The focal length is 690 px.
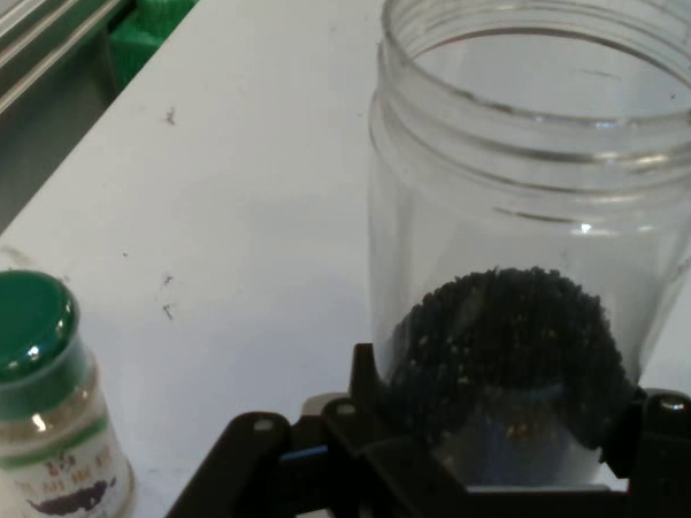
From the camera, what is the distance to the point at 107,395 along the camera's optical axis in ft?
0.933

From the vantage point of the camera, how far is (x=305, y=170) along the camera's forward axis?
0.390 meters

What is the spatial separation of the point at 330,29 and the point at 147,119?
0.160m

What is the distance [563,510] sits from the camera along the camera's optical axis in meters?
0.104

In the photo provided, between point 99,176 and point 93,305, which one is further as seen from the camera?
point 99,176

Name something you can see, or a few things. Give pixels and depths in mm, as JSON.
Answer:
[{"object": "green cap", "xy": [23, 324], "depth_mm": 180}]

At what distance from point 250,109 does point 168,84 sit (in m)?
0.060

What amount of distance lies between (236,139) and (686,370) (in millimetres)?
263

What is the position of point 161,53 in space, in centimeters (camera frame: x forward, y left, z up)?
(47.3, 12.4, 13.9)

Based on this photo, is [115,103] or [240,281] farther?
[115,103]

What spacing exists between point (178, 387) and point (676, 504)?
221 mm

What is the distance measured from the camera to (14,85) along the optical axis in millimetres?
531

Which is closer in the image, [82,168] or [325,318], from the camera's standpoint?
[325,318]

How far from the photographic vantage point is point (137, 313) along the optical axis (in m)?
0.315

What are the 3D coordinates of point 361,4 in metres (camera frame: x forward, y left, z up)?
(0.532, -0.012, 0.194)

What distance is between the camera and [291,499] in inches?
5.27

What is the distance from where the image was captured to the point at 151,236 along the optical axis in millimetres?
349

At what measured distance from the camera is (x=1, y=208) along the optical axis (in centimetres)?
64.2
